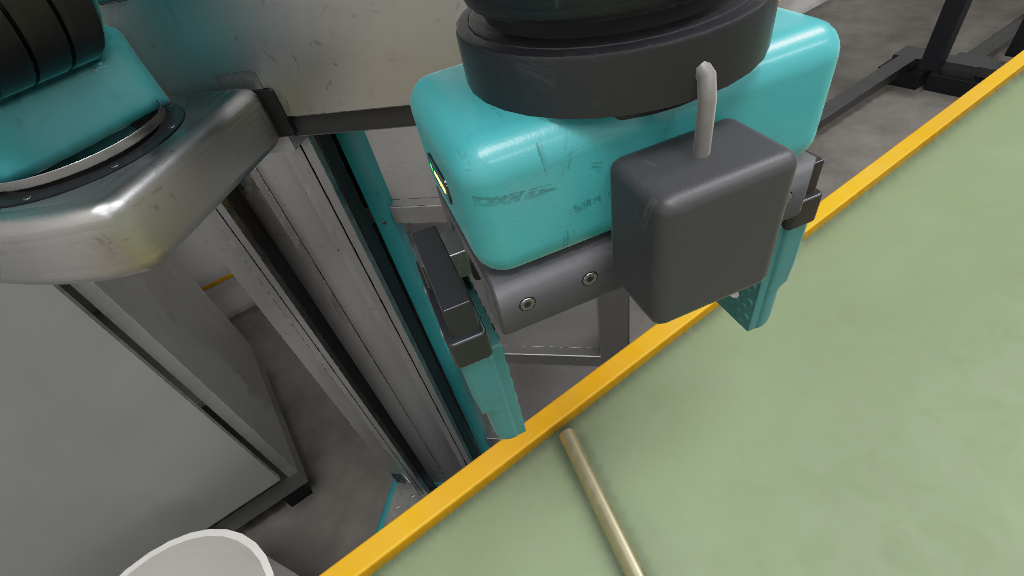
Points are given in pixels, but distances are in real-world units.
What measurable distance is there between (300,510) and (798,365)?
1.296 metres

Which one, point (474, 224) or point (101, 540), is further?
point (101, 540)

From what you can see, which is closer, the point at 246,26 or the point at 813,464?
the point at 813,464

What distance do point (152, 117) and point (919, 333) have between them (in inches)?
23.57

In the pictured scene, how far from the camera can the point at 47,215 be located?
270 mm

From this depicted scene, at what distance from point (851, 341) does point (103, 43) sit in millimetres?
561

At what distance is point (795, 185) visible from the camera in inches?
5.24

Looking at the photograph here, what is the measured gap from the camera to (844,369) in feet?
1.184

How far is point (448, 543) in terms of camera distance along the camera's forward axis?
321 millimetres

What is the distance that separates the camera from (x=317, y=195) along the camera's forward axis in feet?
1.597

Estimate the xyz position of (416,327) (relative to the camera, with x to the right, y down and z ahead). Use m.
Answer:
(-0.130, 0.054, 0.657)

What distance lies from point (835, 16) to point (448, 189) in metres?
3.759

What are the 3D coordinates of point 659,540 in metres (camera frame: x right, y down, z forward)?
(0.092, 0.157, 0.301)

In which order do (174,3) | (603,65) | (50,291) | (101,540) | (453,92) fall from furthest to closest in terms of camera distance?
1. (101,540)
2. (50,291)
3. (174,3)
4. (453,92)
5. (603,65)

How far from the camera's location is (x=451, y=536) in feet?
1.063

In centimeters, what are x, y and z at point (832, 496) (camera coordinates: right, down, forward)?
(20.0, 13.0, 30.2)

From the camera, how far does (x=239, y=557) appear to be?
0.978m

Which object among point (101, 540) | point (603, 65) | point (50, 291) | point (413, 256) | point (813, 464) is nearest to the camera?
point (603, 65)

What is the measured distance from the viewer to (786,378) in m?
0.364

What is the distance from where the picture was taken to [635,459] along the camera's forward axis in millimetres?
340

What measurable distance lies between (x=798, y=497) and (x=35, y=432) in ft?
3.473

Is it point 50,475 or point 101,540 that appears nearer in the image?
point 50,475

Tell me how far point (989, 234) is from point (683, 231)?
0.513m
